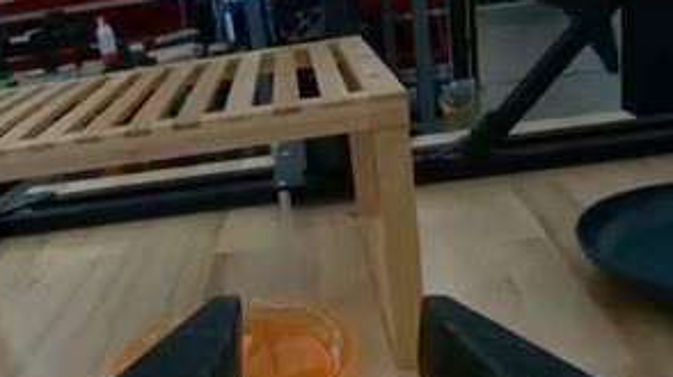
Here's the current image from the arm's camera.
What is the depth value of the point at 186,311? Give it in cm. approximately 55.6 centimetres
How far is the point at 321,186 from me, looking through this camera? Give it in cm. approximately 76.4 centimetres
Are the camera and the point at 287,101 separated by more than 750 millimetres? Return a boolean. false
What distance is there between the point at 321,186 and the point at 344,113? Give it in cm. approximately 36.7 centimetres
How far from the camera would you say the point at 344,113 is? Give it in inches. approximately 15.7 inches
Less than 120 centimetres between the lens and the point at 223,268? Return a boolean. true
